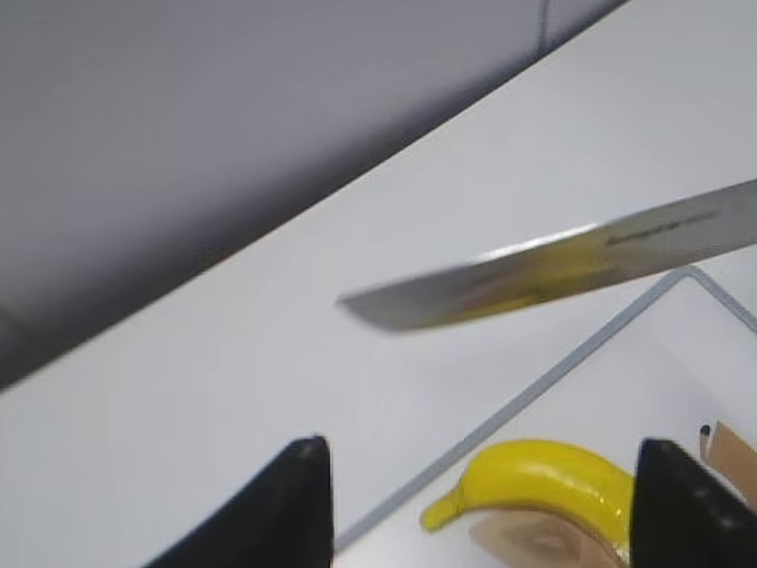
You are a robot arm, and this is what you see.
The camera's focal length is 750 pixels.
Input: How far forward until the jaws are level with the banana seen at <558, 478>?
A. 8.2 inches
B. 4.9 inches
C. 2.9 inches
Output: A. 8.2 inches
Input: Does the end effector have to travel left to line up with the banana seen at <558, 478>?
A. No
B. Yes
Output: A. No
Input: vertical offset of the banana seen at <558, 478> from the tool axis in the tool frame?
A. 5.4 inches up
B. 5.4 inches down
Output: B. 5.4 inches down
